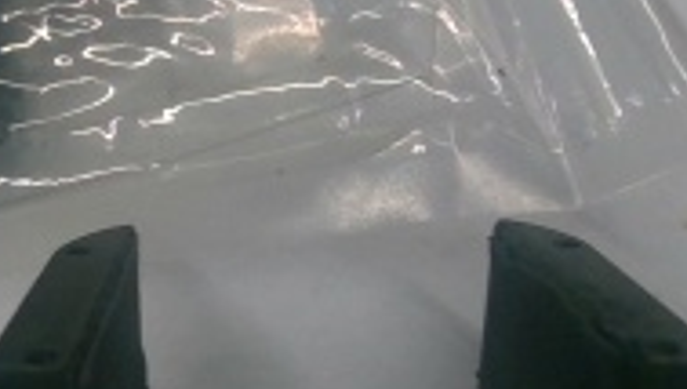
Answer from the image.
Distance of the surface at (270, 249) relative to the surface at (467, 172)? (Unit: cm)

about 3.5 cm

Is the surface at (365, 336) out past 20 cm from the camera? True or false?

false

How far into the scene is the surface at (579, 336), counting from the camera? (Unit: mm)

about 76 mm

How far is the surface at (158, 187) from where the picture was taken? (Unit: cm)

about 13.1 cm

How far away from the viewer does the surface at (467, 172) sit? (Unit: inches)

about 5.3 in

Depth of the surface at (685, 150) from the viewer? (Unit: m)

about 0.137 m

